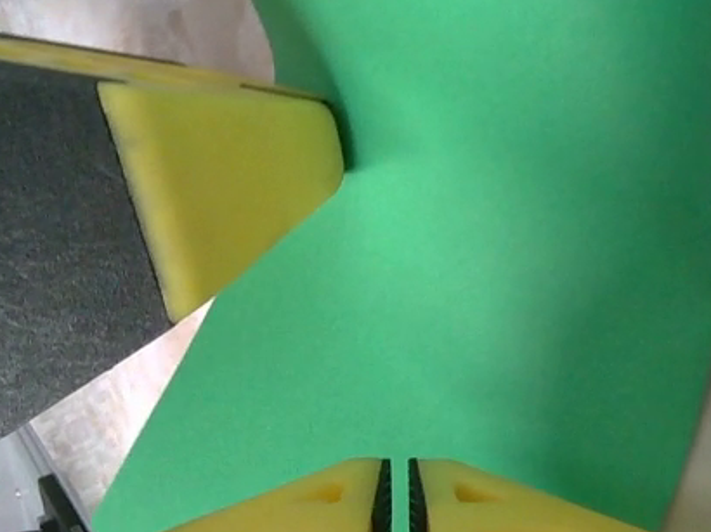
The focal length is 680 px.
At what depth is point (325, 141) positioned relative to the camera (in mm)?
114

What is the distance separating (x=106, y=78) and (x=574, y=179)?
6.3 centimetres

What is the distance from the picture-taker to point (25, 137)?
3.56 inches

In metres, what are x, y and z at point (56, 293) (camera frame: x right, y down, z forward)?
(-0.042, 0.004, 0.098)

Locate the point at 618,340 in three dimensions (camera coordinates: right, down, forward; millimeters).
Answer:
(33, 9, 84)

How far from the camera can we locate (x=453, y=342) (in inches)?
3.79

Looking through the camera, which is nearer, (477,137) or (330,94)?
(477,137)

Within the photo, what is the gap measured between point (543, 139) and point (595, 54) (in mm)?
13

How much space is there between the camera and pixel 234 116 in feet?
0.330

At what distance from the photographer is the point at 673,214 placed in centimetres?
7.4

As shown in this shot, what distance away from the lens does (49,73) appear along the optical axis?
0.089m

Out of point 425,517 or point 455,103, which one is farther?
point 455,103

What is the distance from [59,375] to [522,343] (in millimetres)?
67

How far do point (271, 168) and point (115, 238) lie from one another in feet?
0.083

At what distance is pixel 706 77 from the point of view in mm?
67

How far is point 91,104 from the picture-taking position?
90 mm

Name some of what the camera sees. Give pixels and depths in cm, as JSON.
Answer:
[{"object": "paper", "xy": [536, 122], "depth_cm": 8.6}]

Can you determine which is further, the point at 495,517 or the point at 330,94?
the point at 330,94
